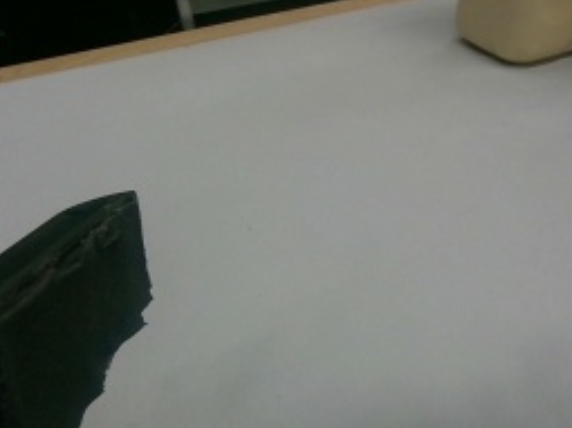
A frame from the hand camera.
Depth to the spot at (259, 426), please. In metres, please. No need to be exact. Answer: approx. 0.16 m
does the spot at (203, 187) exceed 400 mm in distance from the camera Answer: no
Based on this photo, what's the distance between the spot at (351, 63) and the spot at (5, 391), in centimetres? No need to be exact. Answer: approx. 34 cm
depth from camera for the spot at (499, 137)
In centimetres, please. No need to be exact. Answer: approx. 26 cm
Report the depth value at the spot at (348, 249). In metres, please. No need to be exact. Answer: approx. 0.21 m
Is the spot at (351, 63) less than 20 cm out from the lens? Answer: no
